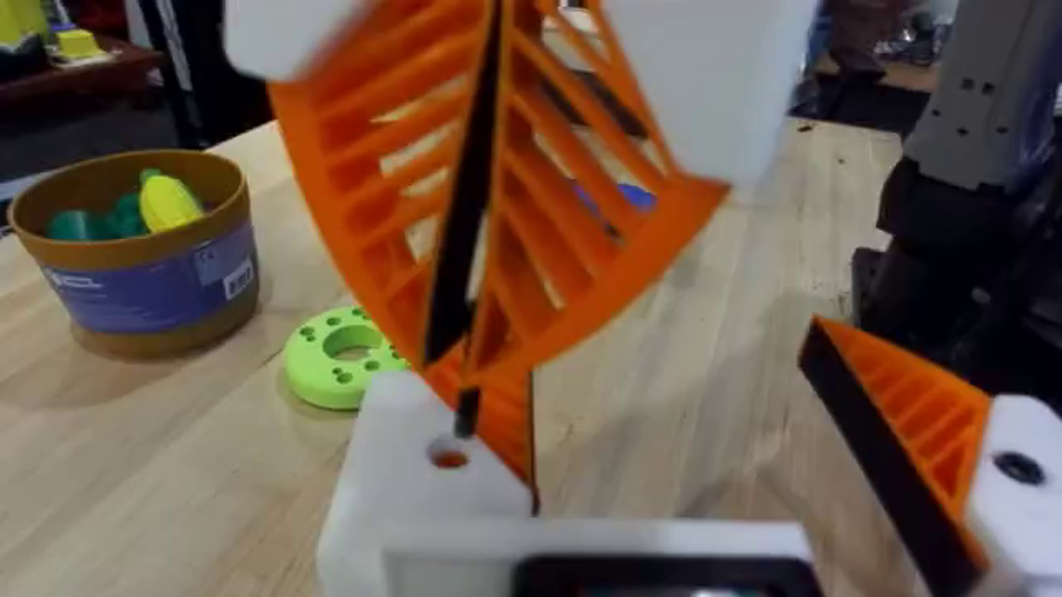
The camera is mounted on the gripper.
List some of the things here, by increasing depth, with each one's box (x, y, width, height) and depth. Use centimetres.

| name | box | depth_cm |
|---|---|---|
| brown plastic pot | [10, 151, 249, 207] | 37.3 |
| green plastic ring | [284, 307, 124, 103] | 37.8 |
| yellow toy corn | [139, 169, 65, 63] | 40.4 |
| yellow box | [56, 28, 45, 32] | 132.8 |

